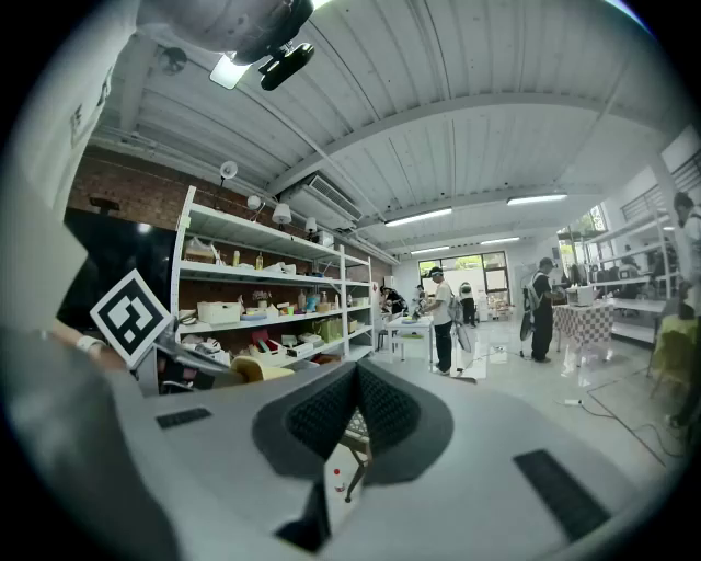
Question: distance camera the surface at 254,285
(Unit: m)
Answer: 1.837 m

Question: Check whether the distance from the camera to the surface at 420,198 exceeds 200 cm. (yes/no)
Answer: Yes

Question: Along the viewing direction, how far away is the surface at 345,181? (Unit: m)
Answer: 2.297 m

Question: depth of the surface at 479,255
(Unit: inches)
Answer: 199.2 in

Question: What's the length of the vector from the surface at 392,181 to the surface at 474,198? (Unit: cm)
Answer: 155.9 cm

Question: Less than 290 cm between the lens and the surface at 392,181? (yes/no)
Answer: Yes

